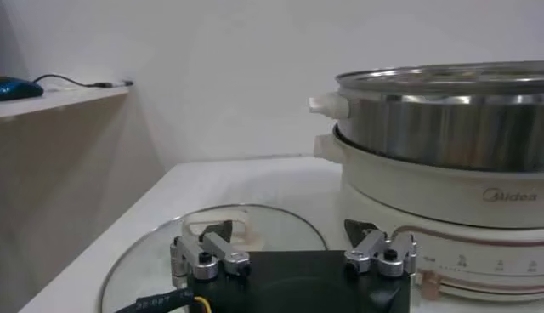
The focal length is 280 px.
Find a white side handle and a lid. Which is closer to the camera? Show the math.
White side handle: pixel (329, 105), depth ≈ 32.5 cm
Lid: pixel (269, 230), depth ≈ 42.7 cm
Depths: 32.5 < 42.7
Closer to the camera: white side handle
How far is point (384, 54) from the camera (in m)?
0.640
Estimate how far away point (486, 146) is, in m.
0.222
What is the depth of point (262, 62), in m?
0.663
